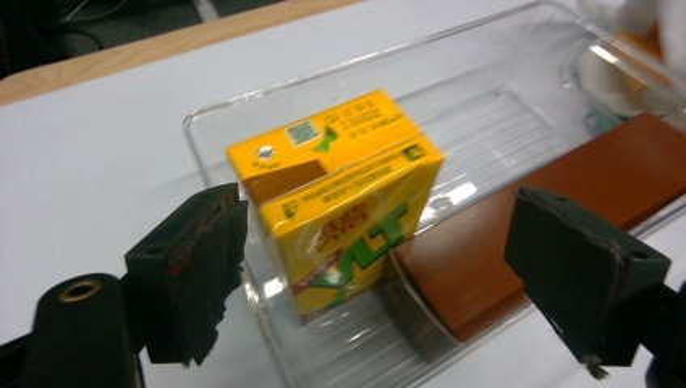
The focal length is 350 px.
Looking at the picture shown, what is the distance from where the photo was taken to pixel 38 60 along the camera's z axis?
1.212m

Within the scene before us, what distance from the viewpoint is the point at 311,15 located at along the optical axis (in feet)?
1.329

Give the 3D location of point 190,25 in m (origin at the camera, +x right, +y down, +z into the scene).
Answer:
(-0.647, -0.722, 1.488)

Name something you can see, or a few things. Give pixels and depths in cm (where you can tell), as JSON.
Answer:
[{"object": "clear plastic bin", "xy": [486, 73]}, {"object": "flat brown box", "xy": [487, 230], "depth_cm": 16.0}, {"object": "yellow drink carton", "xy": [348, 202], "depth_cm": 10.9}]

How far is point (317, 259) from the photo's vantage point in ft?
0.428

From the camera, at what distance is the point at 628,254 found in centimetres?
6.4

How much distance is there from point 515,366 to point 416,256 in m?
0.091

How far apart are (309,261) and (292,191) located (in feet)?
0.103

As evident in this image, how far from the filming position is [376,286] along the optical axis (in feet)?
0.664

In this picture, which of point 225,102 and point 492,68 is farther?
point 492,68

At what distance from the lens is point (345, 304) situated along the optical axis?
7.93 inches

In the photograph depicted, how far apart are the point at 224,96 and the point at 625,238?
297 millimetres

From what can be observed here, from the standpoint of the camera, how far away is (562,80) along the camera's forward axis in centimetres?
31.3

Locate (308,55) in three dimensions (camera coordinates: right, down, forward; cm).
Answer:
(-3.2, -13.1, 33.3)

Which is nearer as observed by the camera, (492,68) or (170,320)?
(170,320)

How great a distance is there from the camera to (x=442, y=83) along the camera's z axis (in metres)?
0.311

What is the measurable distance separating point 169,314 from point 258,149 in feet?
0.212

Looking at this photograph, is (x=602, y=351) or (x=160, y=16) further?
(x=160, y=16)
